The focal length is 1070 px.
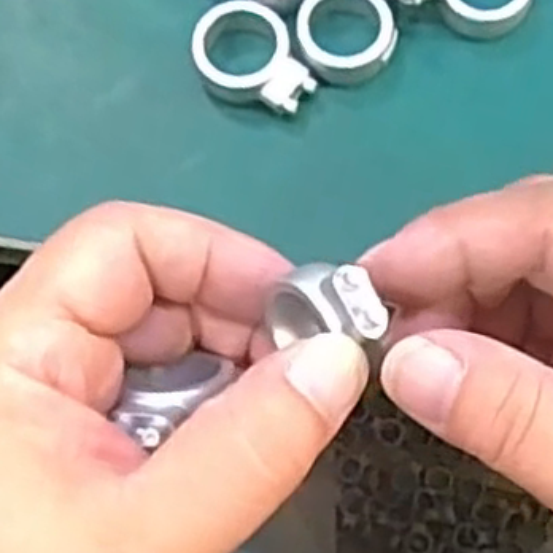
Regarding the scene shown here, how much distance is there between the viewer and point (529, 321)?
9.10 inches

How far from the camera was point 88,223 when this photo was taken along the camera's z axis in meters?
0.21

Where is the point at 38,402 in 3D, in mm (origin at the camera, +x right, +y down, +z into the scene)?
(-43, 23, 196)

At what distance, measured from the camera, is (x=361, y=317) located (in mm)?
195

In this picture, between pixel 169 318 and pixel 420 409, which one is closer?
pixel 420 409

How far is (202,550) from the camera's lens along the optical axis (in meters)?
0.19

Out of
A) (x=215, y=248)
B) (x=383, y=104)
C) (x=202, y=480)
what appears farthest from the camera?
(x=383, y=104)

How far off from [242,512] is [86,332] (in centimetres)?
4.6

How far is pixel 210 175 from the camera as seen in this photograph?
0.29m

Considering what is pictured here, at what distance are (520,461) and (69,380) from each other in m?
0.08

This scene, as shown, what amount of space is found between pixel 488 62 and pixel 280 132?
0.198ft

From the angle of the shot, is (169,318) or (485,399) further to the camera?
(169,318)

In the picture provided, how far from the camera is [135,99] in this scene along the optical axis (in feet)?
0.97

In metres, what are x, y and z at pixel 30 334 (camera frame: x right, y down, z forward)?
(-0.044, 0.011, 0.198)

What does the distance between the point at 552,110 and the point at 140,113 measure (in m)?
0.11

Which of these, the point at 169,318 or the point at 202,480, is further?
the point at 169,318

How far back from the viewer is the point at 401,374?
0.631 feet

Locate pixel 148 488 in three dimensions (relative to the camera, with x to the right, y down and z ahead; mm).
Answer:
(-23, 37, 189)

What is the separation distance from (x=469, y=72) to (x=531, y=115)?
21 mm

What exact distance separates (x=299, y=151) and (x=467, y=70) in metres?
0.05

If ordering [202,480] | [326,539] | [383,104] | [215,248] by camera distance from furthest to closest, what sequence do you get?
[326,539] → [383,104] → [215,248] → [202,480]

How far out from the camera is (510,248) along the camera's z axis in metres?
0.19

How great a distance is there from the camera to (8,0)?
31.2 cm
